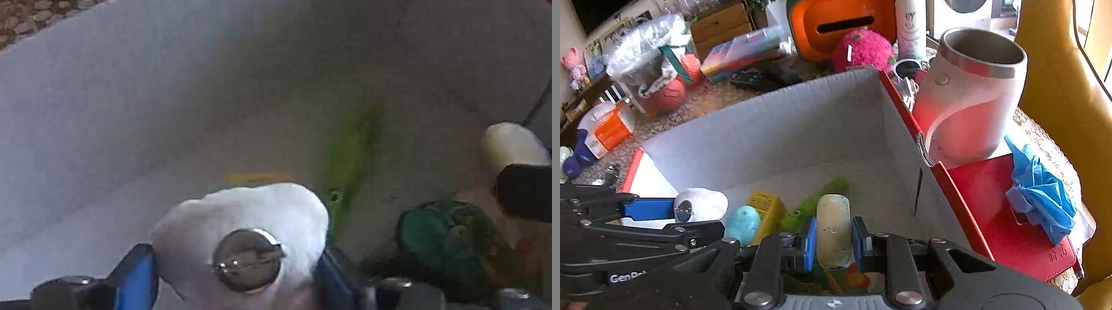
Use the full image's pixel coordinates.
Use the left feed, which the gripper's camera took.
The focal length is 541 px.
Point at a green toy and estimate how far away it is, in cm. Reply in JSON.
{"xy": [352, 160], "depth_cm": 26.2}
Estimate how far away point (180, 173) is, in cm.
26.9
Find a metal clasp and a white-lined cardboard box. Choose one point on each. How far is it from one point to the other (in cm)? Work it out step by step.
Metal clasp: pixel (246, 246), depth: about 13.9 cm
White-lined cardboard box: pixel (181, 43), depth: about 22.0 cm
Difference across the image: about 7.1 cm
Depth difference = 22.0 - 13.9 = 8.1 cm
Distance = sqrt(difference across the image^2 + depth difference^2) = sqrt(7.1^2 + 8.1^2) = 10.8 cm
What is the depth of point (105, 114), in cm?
22.1
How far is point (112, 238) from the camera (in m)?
0.248
